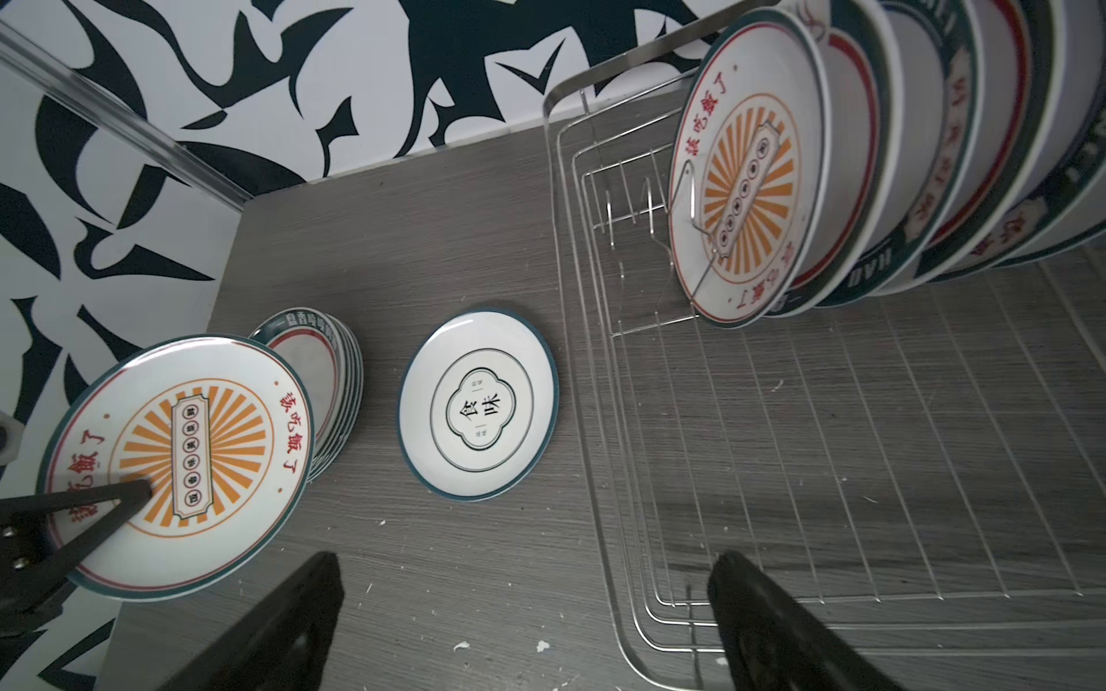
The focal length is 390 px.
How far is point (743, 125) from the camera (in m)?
0.259
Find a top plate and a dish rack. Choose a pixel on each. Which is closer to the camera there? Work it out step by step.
Top plate: at (193, 418), depth ≈ 30.9 cm
Dish rack: at (873, 442), depth ≈ 27.4 cm
Compare the depths: 27.4 < 30.9
Closer: dish rack
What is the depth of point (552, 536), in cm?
33.6
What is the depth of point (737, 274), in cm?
27.6
